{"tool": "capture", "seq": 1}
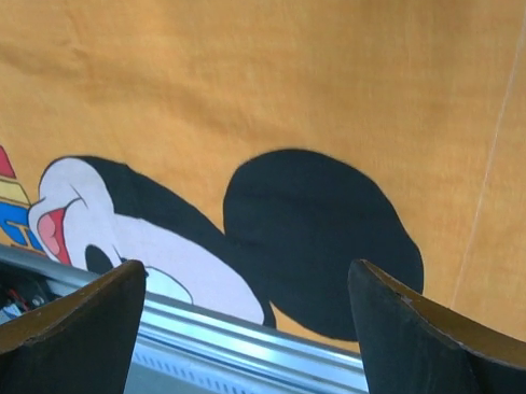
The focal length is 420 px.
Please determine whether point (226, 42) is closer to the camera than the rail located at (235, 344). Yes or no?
yes
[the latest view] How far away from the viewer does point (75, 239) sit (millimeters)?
That's 409 mm.
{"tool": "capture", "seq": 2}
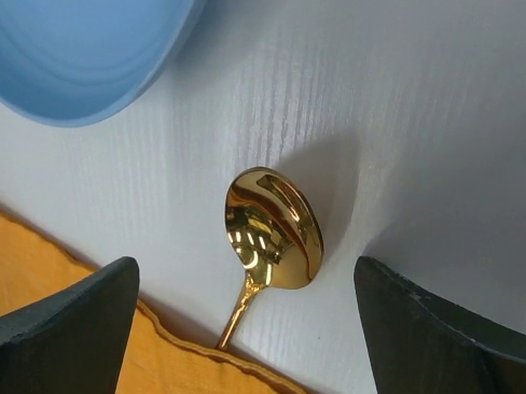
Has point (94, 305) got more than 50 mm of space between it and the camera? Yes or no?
yes
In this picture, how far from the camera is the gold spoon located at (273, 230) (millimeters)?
The depth is 139 mm.
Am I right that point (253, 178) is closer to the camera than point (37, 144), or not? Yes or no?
yes
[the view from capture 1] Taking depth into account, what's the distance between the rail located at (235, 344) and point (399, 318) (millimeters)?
About 325 mm apart.
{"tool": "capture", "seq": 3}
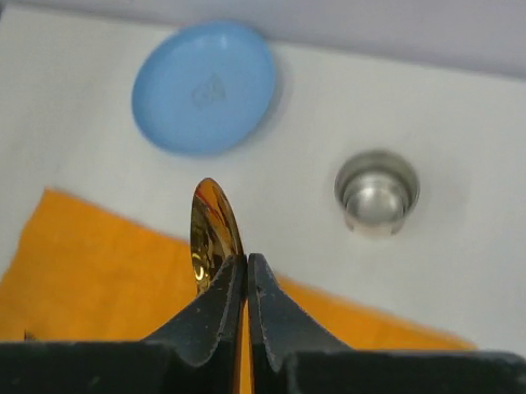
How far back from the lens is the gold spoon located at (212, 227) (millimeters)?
Estimated at 159 mm.
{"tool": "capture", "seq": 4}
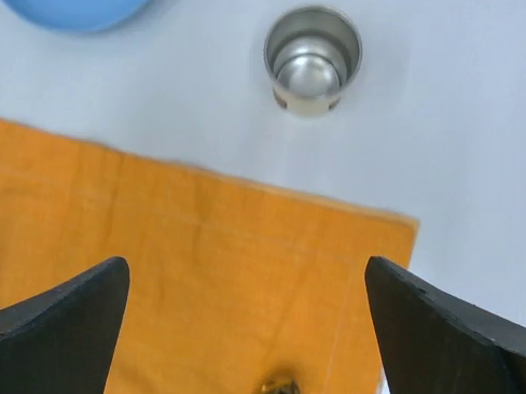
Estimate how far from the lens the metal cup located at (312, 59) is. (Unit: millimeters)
I'd estimate 415 mm.
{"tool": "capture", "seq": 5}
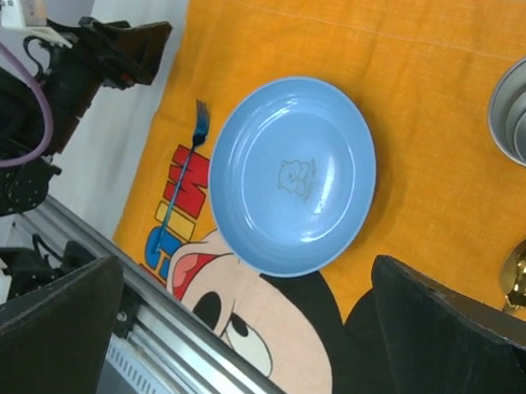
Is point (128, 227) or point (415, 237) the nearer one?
I'd say point (415, 237).
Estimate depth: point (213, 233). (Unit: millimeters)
Looks like 506 mm.
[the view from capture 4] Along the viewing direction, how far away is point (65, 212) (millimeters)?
Depth: 416 mm.
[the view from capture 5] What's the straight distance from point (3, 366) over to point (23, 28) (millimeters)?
Approximately 441 mm.
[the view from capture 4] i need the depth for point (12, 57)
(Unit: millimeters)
Looks like 436 mm.
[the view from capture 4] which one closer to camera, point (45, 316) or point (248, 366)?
Should be point (45, 316).
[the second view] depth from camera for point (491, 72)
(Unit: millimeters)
It's 111 mm away.
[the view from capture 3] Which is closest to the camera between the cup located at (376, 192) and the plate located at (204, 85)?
The cup, I think.
